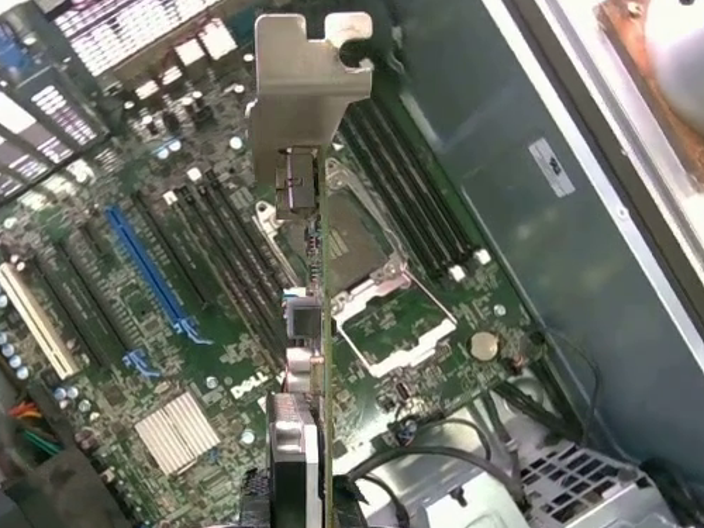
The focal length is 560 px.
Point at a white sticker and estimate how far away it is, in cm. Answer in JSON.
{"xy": [548, 162], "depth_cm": 27.2}
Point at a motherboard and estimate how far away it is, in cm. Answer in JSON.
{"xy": [138, 279], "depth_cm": 37.8}
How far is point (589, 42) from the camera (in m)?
0.410
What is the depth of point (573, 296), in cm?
31.6
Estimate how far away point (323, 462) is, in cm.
13.5
